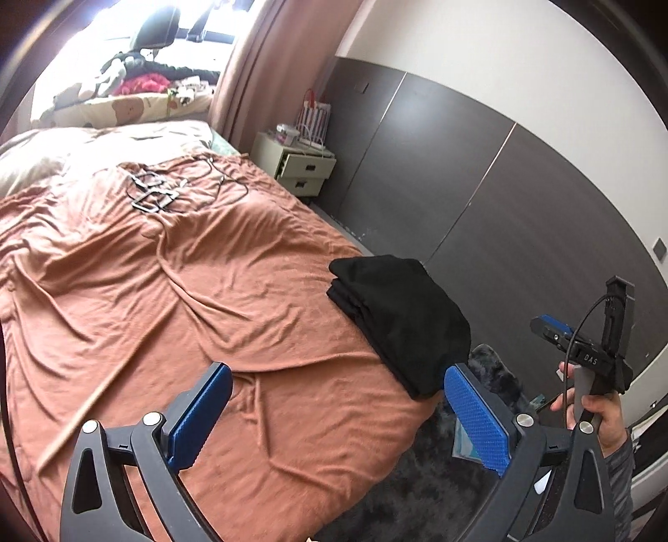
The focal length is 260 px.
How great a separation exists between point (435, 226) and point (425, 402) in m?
1.084

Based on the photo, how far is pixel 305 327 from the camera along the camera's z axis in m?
0.449

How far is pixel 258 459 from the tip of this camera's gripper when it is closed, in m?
0.242

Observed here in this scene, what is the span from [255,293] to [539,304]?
1295 mm

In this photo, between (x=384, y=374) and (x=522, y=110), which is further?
(x=522, y=110)

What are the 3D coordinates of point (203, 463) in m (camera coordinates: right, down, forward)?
(-0.161, 0.210, 0.227)

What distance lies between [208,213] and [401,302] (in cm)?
45.9

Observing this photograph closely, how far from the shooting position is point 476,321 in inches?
49.97

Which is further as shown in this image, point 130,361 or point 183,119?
point 183,119

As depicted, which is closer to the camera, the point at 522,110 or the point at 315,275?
the point at 315,275

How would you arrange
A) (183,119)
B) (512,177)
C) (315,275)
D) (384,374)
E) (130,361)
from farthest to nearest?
1. (183,119)
2. (512,177)
3. (315,275)
4. (384,374)
5. (130,361)

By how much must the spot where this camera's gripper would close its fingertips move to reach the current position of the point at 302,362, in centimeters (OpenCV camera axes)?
(-5.4, 7.9, 25.6)

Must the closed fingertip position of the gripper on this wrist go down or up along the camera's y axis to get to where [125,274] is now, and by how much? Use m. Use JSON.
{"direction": "up", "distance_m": 0.063}

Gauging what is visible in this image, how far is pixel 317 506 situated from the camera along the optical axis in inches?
9.41

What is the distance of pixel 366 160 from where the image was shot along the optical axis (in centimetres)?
143.5

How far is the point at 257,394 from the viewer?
32.4 cm

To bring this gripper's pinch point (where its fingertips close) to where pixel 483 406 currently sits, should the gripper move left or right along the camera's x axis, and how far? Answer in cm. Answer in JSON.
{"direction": "right", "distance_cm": 5.9}

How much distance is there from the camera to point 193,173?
63.7 centimetres

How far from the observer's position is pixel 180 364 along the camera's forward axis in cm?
30.5

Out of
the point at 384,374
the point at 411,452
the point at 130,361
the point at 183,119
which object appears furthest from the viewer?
the point at 183,119

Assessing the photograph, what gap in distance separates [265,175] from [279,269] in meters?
0.520

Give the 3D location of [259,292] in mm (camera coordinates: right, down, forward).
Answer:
(-144, 5, 467)

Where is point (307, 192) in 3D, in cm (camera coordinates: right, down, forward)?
(-19.5, -64.1, 160.6)

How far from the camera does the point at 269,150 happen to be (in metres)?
1.323

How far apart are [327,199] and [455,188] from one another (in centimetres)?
88.8

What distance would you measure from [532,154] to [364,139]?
990mm

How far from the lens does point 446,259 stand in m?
1.302
